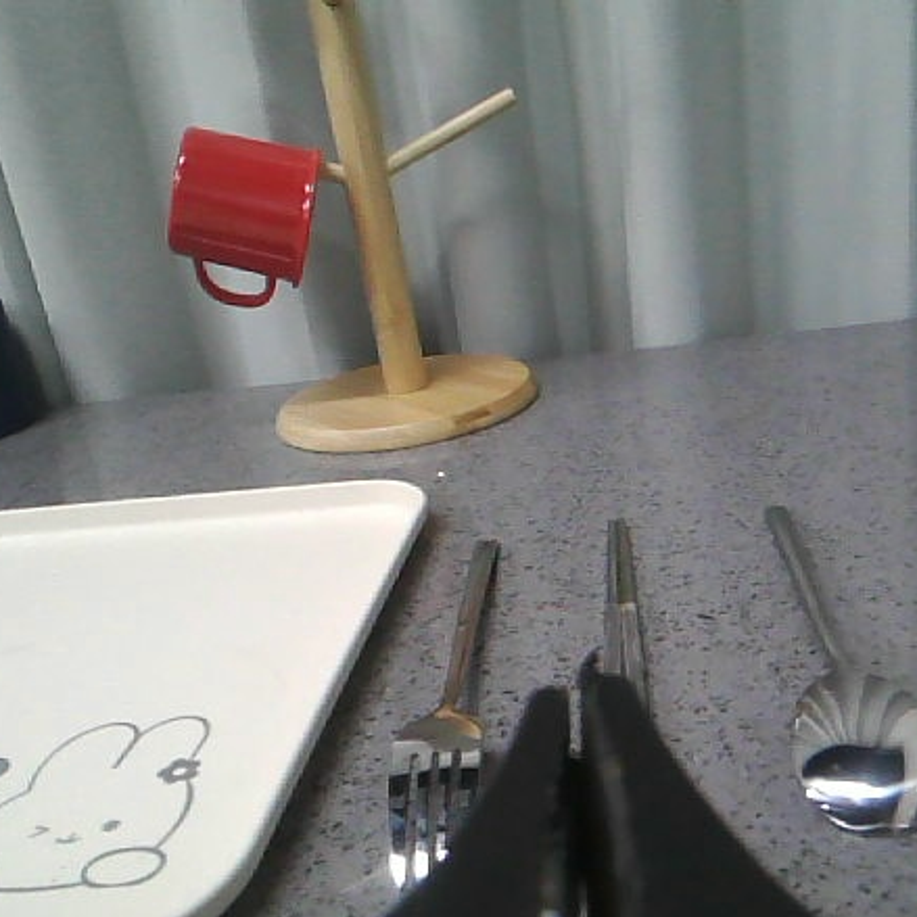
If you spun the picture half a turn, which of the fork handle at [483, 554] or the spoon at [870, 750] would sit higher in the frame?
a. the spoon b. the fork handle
a
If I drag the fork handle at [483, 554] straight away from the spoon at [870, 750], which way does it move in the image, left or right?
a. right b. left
b
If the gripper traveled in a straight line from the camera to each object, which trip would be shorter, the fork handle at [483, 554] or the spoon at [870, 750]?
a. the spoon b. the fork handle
a
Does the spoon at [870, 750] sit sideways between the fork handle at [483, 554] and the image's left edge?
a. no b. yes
a
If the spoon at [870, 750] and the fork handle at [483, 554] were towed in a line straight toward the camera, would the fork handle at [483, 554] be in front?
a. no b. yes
a
